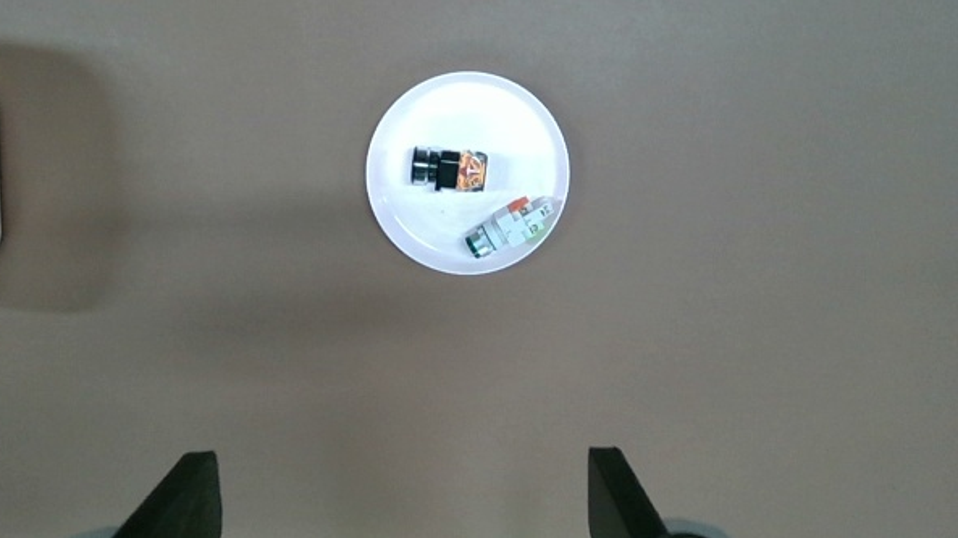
The gripper needs to line up with the white plate at pixel (x=457, y=110); what side-to-side move does that take? Answer in inches.
right 1.0
From the fingertips, how far forward (along the gripper axis) is the white plate at pixel (x=457, y=110)? Answer in inches. Digits only.
16.5
What's the end-effector-frame vertical offset between the gripper's line and the white plate at pixel (x=457, y=110)? Answer in inches.
up 4.9
